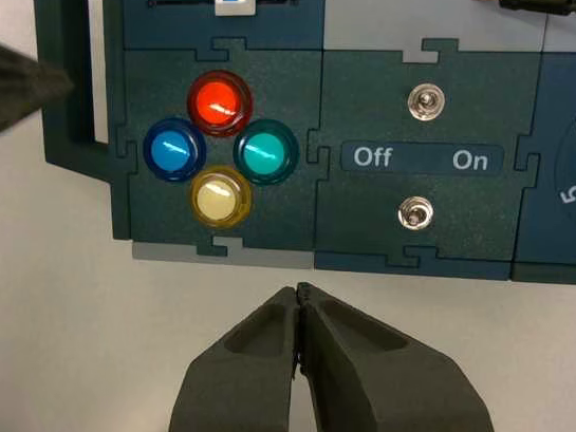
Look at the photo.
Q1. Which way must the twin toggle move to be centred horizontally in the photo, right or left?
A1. left

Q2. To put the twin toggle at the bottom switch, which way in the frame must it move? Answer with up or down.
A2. down

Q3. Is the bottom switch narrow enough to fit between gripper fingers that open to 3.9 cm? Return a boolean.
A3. True

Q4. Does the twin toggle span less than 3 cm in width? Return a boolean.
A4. True

